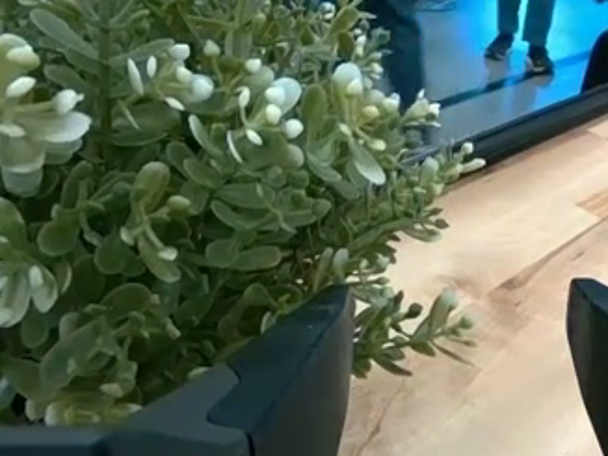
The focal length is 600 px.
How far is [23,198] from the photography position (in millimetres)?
112

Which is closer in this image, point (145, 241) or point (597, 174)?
point (145, 241)

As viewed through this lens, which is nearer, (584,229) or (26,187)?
(26,187)

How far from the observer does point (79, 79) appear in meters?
0.109

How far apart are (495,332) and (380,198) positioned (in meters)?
0.180

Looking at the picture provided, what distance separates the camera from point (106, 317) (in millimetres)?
109

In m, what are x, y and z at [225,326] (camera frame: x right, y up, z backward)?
(-0.015, -0.020, -0.126)

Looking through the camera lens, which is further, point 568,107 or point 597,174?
point 568,107

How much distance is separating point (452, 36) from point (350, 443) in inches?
130.00

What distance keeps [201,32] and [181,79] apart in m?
0.028

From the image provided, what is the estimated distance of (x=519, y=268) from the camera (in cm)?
34.6

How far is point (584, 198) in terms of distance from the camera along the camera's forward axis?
1.342ft

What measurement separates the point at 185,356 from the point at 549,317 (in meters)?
0.247

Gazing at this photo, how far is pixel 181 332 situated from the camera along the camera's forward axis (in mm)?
122

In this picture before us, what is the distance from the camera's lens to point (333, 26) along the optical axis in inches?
6.78

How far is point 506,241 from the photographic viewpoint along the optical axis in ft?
1.212

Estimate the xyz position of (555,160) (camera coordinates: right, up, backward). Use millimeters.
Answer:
(199, 53, -454)
